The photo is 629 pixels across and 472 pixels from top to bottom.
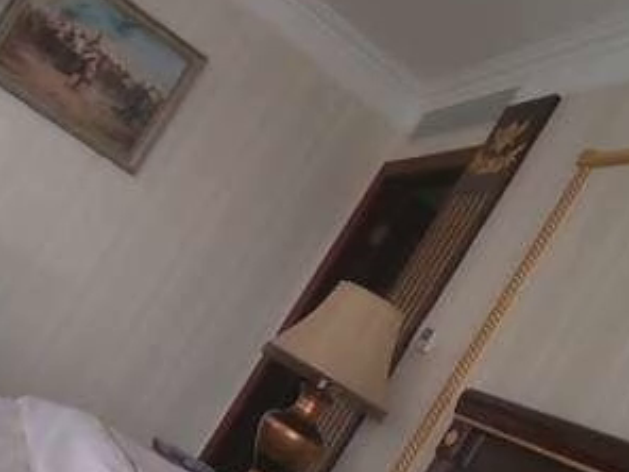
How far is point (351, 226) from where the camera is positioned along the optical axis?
388.5 centimetres

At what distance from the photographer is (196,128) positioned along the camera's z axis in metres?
3.74

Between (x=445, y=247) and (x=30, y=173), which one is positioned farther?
(x=30, y=173)

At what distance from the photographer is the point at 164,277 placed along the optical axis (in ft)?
12.11

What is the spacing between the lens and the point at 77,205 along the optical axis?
355.5 centimetres

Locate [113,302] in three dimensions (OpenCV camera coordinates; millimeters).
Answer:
(-884, 293, 3608)

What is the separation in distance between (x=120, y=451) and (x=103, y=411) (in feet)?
8.03

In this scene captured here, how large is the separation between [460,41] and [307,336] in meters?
1.62

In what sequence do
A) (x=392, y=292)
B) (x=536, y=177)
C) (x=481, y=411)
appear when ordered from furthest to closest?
(x=392, y=292) > (x=536, y=177) > (x=481, y=411)

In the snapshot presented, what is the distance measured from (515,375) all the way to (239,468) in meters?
1.78

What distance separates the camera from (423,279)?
2.97m

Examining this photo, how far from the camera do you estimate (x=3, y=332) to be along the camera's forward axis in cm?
343.9

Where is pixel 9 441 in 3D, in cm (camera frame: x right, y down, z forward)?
(-45.6, 30.5, 118.6)

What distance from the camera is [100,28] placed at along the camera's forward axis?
3582 mm

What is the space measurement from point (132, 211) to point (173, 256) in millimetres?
264

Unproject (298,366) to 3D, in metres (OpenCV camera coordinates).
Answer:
(-0.050, 0.400, 2.528)

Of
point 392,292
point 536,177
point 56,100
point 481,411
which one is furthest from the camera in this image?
point 56,100

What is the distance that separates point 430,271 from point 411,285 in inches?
4.02

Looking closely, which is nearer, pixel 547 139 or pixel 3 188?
pixel 547 139

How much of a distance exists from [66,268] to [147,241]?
14.67 inches

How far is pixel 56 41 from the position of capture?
3.52 metres

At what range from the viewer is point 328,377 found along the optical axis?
7.967 feet

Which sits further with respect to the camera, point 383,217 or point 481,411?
point 383,217
